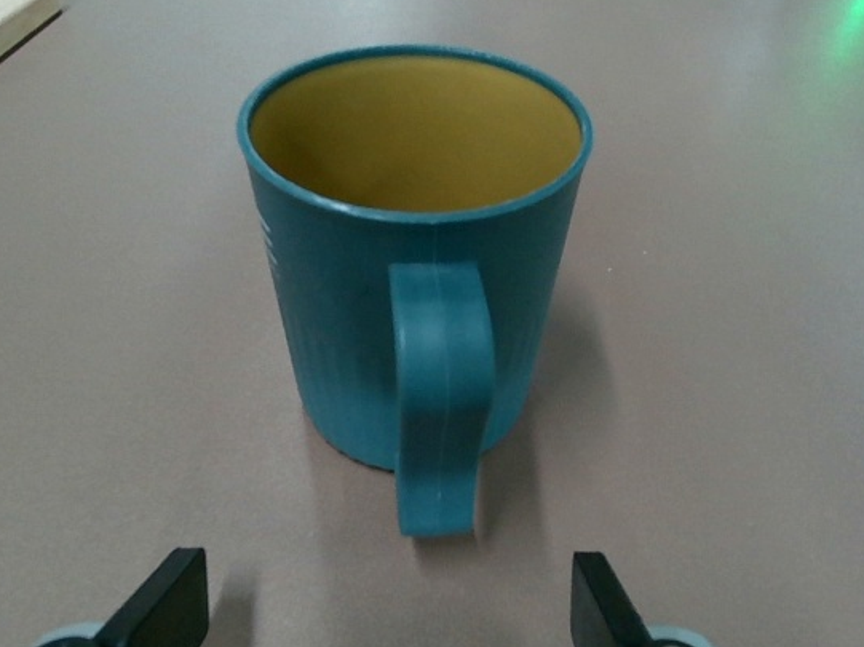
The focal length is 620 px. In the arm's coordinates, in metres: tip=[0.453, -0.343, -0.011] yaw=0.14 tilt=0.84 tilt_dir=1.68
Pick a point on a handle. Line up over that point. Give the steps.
Handle: at (443, 393)
Where the gripper would land: (392, 562)
Offset right in the image ≈ 0.012 m
Offset up in the image ≈ 0.003 m
Image right, in the arm's axes = (cos(yaw), sin(yaw)) = (cos(0.14), sin(0.14)) = (0.990, 0.140)
Image up, in the arm's axes = (-sin(yaw), cos(yaw)) = (-0.140, 0.990)
Move = offset right × image right + offset up × image up = 0.012 × (0.990, 0.140) + 0.003 × (-0.140, 0.990) = (0.011, 0.005) m
New position = tip + move = (0.453, -0.343) + (0.011, 0.005) = (0.464, -0.338) m
Length of the move = √(0.011² + 0.005²) = 0.012 m
Lined up before moving (within 0.02 m)? 0.012 < 0.02, so yes
